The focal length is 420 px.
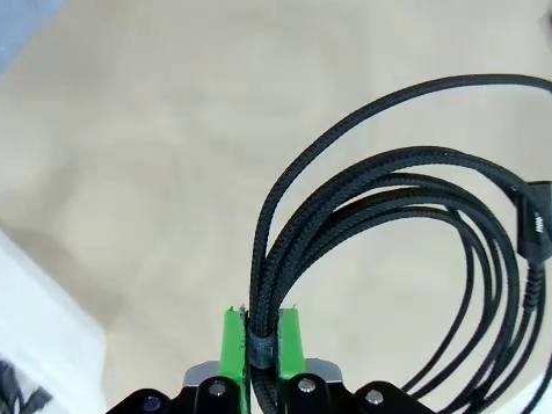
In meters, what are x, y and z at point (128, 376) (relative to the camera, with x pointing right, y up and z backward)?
(-0.135, -0.154, -0.347)

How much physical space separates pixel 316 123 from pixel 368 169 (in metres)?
0.17

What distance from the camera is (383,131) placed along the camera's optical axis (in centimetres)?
30.3

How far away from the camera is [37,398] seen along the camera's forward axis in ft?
1.03

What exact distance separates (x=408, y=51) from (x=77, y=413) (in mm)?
389

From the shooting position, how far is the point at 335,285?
1.110 ft

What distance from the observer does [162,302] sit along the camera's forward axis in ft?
1.07

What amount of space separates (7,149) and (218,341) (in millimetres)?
235

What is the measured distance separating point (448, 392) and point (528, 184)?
1.119 feet

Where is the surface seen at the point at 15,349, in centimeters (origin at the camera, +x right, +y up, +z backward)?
(-22.9, -12.3, -30.5)

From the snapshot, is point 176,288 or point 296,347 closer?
point 296,347

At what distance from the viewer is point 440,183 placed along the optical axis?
5.49 inches

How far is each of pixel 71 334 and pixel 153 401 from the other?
0.852ft

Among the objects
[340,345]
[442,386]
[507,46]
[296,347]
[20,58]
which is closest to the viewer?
[296,347]

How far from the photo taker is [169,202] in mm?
302

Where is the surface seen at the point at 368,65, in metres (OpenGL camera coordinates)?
(0.066, 0.102, -0.286)

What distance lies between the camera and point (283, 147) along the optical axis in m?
0.30

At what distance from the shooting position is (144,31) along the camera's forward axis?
263 millimetres

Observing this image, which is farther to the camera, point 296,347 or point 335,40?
point 335,40

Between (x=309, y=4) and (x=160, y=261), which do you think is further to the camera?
(x=160, y=261)

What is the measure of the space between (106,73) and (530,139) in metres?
0.34

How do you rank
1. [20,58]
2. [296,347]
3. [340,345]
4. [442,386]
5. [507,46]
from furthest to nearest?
1. [442,386]
2. [340,345]
3. [507,46]
4. [20,58]
5. [296,347]

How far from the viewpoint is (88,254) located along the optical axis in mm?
308
